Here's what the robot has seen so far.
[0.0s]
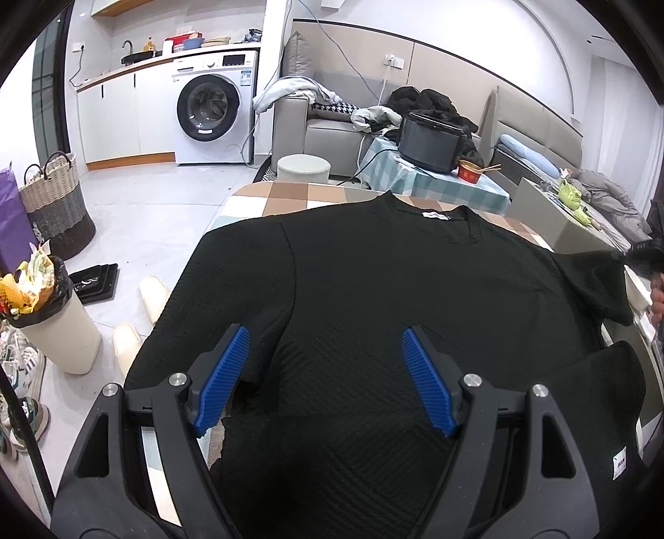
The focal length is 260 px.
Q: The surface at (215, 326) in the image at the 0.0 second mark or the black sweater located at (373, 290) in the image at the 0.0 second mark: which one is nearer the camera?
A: The surface at (215, 326) in the image at the 0.0 second mark
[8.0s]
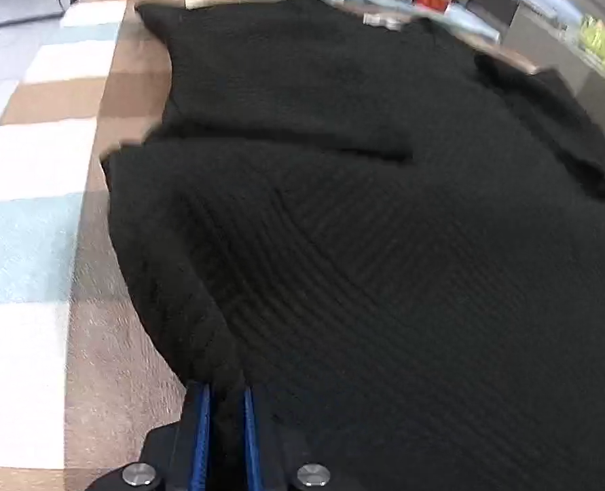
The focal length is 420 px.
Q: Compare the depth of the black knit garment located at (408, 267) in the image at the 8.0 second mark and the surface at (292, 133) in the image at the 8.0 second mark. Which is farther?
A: The surface at (292, 133) in the image at the 8.0 second mark
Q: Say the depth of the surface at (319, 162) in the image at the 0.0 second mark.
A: 54.7 inches
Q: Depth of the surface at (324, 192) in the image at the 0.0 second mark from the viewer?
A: 18.5 inches
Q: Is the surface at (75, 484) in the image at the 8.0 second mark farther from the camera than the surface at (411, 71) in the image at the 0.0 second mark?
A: Nope
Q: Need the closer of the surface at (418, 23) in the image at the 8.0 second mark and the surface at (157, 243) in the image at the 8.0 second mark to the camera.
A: The surface at (157, 243) in the image at the 8.0 second mark
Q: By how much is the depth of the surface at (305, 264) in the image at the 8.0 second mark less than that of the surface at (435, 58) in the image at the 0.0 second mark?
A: 61.0 inches
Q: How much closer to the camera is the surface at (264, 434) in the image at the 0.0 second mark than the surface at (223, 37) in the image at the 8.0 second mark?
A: 6.8 inches
